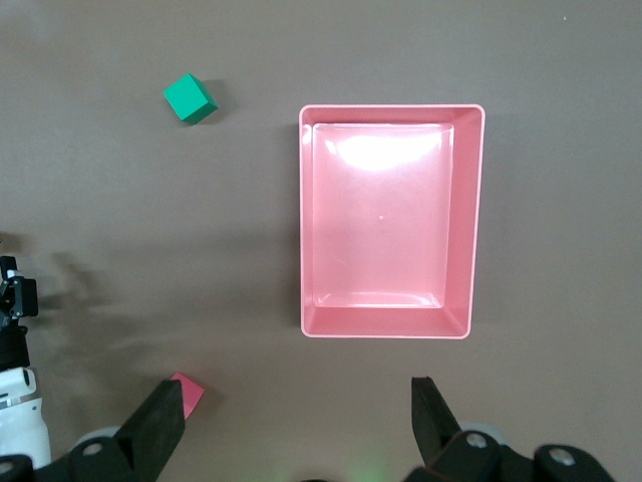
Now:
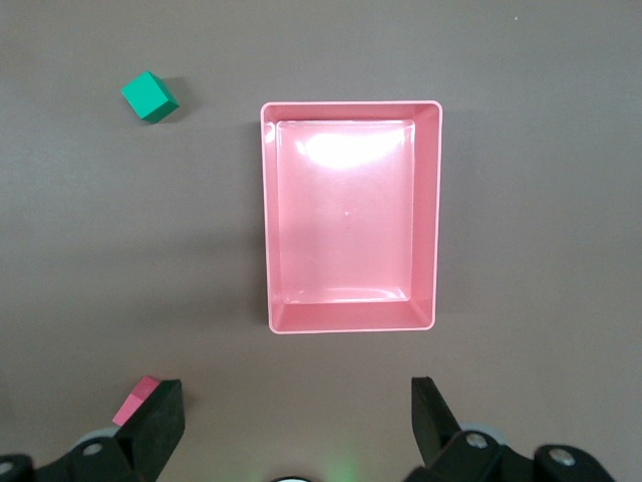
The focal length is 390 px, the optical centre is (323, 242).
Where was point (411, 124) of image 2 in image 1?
[450, 127]
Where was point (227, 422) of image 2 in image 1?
[255, 421]
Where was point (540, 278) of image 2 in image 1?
[582, 289]
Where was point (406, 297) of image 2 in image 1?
[440, 304]
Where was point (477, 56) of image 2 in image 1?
[522, 58]
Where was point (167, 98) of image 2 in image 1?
[206, 100]
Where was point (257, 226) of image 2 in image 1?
[291, 228]
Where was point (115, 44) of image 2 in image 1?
[159, 47]
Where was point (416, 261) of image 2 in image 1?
[452, 268]
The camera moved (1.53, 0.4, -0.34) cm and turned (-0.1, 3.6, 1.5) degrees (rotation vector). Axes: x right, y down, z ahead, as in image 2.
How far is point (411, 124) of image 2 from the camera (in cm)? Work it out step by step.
Same point in image 1: (450, 127)
Lens distortion: small
Corrected for the turn = (450, 127) rotated by (0.1, -3.6, -1.5) degrees = (420, 125)
Shift in x = 420 - 411 = 9 px, too small to triangulate
Depth ~ 61.0 cm
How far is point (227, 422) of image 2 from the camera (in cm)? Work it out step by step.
Same point in image 1: (255, 421)
Lens distortion: small
Corrected for the turn = (255, 421) rotated by (0.1, -3.6, -1.5) degrees = (234, 425)
Shift in x = 234 - 227 = 7 px, too small to triangulate
Depth ~ 70.9 cm
